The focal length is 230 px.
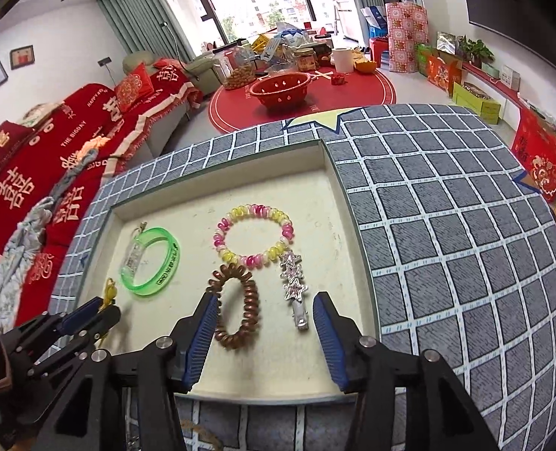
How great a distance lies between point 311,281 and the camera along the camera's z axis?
16.3 cm

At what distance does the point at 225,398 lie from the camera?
98mm

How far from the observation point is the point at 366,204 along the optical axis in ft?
0.635

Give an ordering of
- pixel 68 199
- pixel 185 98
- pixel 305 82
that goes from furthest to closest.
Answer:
pixel 185 98, pixel 68 199, pixel 305 82

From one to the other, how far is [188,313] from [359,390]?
0.490 feet

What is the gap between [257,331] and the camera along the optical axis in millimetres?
149

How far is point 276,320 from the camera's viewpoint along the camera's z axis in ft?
0.495

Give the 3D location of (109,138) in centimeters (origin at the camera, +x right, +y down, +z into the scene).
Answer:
(-101.9, -56.2, 106.8)

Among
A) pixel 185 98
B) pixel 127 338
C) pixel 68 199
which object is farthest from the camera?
pixel 185 98

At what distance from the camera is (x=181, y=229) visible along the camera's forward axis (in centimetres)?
23.0

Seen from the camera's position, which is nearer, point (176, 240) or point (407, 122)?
point (176, 240)

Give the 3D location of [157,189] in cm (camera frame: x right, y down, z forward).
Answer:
(-14.1, -4.4, 24.3)

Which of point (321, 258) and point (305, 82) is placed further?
point (305, 82)

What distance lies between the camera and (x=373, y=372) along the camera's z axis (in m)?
0.059

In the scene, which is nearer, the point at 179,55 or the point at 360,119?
the point at 360,119

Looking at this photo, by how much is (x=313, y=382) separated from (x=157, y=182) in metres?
0.336

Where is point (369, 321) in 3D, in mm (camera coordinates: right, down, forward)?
(55, 56, 121)

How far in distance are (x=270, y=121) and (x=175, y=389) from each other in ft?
2.014

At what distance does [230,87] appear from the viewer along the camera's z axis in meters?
0.863

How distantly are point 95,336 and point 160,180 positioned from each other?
10.06 inches

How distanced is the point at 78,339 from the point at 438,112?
49.1 centimetres

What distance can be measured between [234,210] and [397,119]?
0.813ft

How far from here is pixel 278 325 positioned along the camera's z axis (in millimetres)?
149
